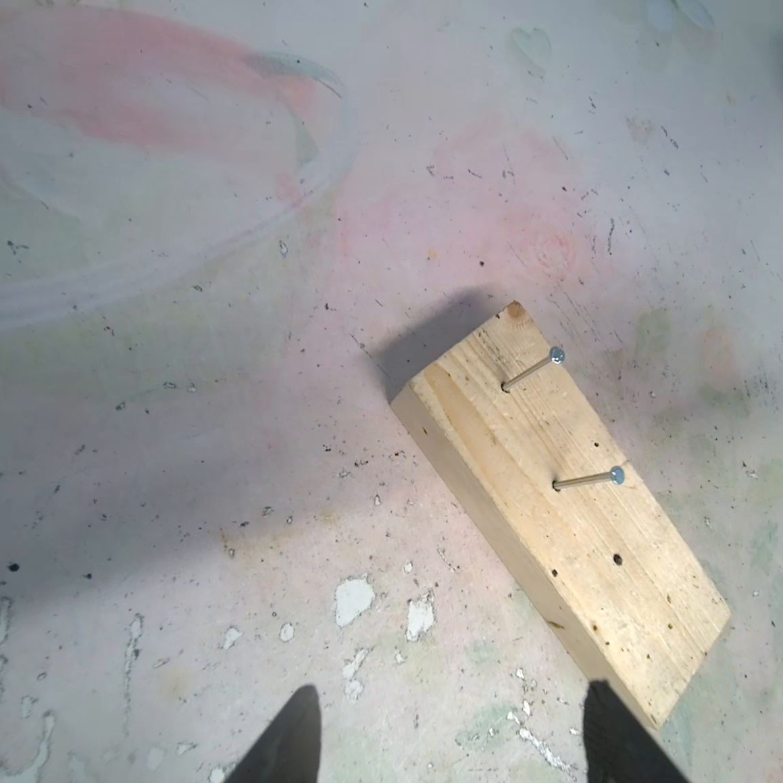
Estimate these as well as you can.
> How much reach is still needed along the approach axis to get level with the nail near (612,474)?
About 12.0 cm.
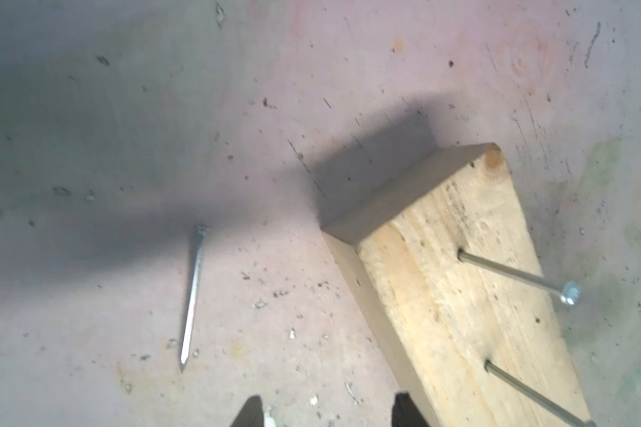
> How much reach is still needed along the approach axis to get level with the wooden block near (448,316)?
About 4.8 cm.
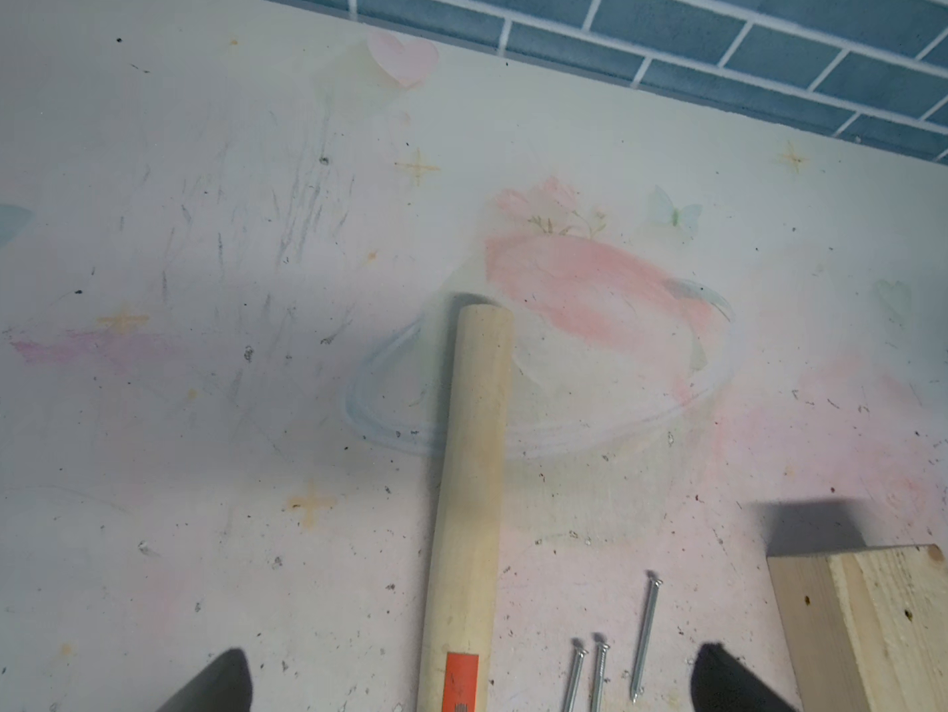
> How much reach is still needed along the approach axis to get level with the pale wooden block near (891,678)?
About 7.6 cm.
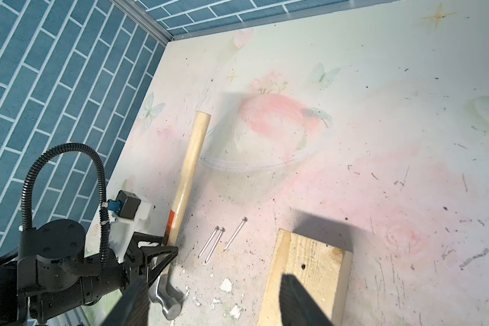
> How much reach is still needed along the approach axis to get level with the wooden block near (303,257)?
About 15.0 cm.
